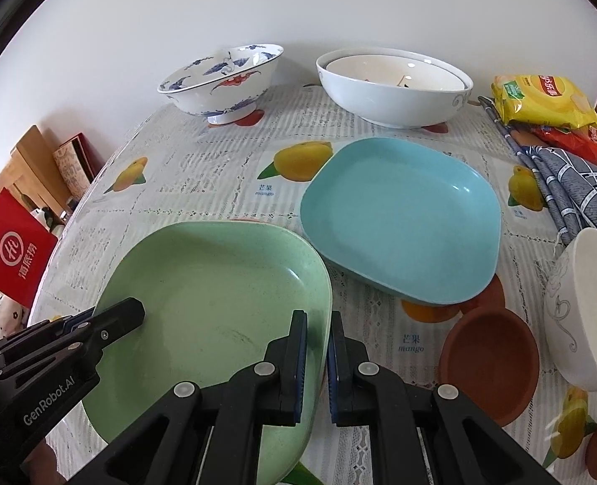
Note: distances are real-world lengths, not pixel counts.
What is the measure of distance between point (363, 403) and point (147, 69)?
601 millimetres

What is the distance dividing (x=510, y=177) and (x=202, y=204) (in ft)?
1.058

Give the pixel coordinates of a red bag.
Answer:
[16,253]

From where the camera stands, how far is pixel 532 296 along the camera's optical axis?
13.7cm

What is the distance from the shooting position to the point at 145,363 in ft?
0.426

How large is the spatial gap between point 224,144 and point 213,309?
215 millimetres

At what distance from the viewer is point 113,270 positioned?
0.672 ft

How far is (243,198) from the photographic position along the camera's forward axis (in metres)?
0.228

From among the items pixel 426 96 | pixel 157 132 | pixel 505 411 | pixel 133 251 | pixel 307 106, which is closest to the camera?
pixel 505 411

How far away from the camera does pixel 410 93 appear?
0.640 ft

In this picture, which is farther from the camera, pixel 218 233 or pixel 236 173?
pixel 236 173

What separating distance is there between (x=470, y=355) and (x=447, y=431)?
0.093m

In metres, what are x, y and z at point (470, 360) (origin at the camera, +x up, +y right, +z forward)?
(-0.067, 0.097, 0.112)

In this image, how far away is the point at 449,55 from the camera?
288 mm

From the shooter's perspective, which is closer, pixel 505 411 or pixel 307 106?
pixel 505 411

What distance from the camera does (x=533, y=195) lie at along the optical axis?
189 mm

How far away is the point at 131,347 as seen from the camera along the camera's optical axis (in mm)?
132

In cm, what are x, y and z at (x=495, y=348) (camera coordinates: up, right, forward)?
(-6.2, 11.6, 11.0)
